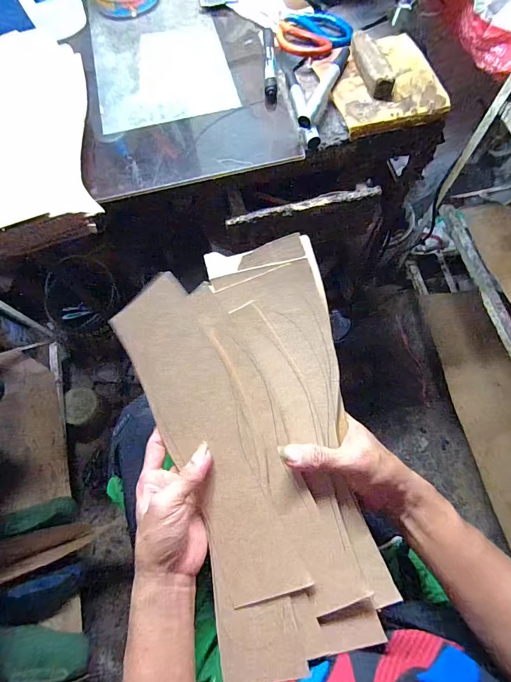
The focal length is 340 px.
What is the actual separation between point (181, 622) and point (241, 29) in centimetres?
75.0

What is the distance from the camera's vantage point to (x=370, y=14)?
21.38 inches

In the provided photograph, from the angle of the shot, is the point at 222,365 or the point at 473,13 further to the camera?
the point at 473,13

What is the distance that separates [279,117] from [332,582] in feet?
1.75

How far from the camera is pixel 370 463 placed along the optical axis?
30.4cm

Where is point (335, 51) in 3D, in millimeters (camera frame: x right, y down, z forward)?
(109, -394, 469)

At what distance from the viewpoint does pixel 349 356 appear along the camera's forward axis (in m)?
0.97

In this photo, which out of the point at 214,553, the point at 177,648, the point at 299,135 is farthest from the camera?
the point at 299,135

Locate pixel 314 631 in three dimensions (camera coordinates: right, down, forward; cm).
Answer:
(5.1, 25.2, 29.9)

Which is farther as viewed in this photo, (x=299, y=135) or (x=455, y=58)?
(x=455, y=58)

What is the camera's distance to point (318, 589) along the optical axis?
1.006 feet

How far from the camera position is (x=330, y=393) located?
34.1 centimetres

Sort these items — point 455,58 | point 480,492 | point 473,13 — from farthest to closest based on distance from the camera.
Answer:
point 480,492, point 455,58, point 473,13

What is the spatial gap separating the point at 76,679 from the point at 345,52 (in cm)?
106.3

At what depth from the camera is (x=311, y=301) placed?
1.108 ft

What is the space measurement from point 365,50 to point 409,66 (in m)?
0.07

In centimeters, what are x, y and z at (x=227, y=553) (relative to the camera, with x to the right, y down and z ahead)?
(-2.8, 21.2, 34.4)

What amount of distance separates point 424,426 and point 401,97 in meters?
0.74

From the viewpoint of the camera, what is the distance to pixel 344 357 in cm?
97.2

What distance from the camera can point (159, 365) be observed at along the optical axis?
37.5 centimetres

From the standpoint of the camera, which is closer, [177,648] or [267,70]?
[177,648]

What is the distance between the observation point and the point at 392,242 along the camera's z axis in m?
0.97

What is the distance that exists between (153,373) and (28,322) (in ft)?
1.99
